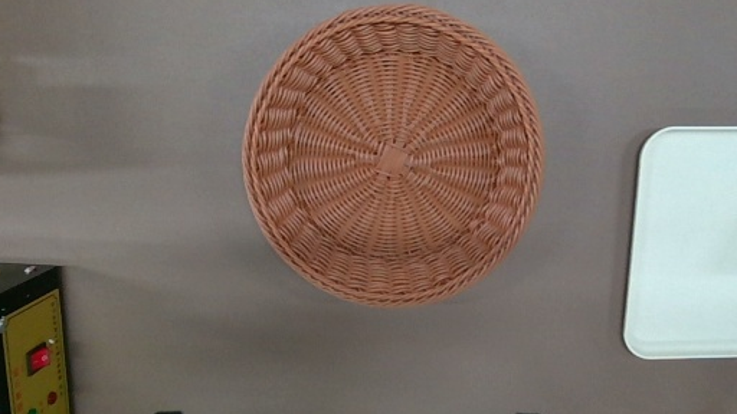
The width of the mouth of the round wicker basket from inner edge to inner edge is 28 cm.
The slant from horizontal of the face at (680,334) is 0°.
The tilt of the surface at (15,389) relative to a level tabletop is 87°.
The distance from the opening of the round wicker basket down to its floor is 5 cm.
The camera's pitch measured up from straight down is 9°.
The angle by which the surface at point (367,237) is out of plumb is 88°.
